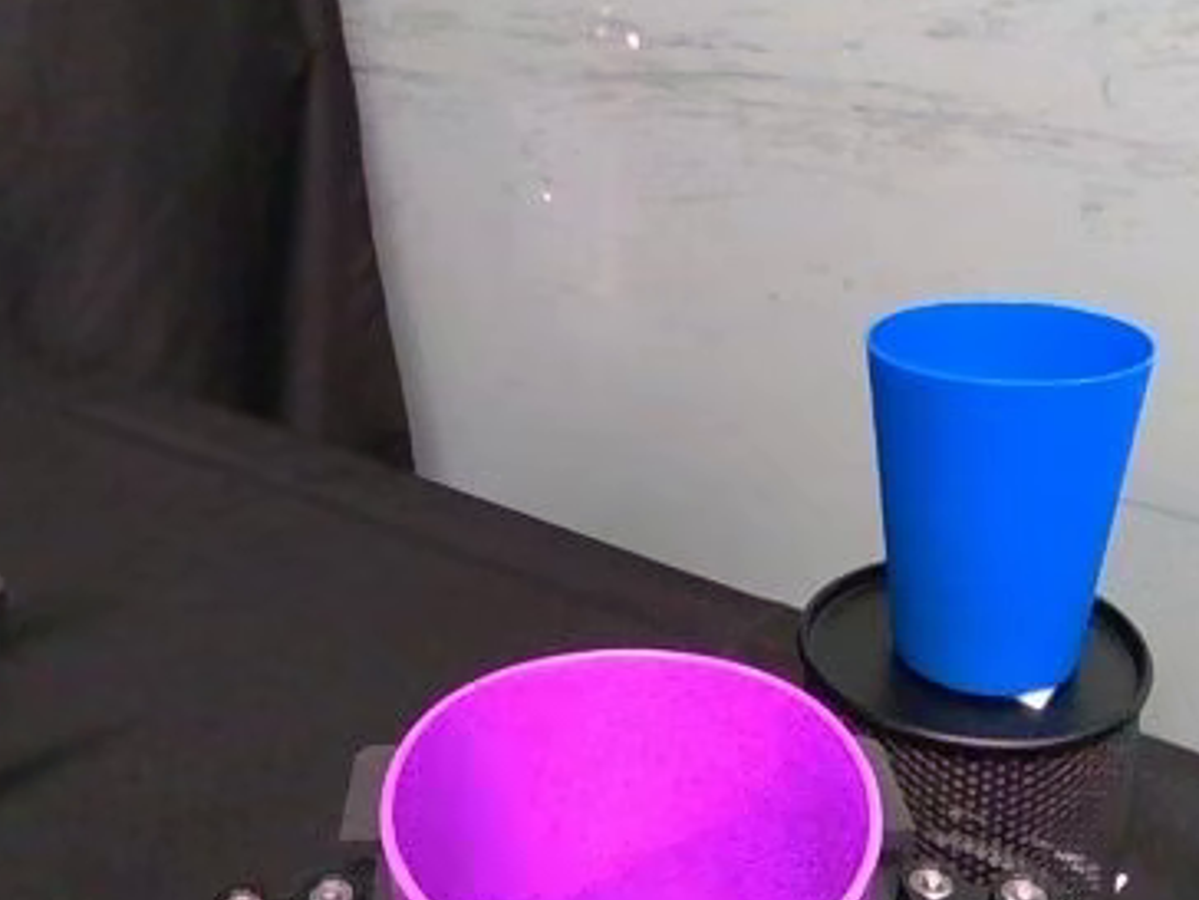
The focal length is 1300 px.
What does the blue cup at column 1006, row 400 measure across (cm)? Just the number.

5.0

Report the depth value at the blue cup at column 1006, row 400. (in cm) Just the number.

27.2

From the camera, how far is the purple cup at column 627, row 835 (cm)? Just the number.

16.6

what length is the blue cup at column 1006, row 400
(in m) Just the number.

0.096

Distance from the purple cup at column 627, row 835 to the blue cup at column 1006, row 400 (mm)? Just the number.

148

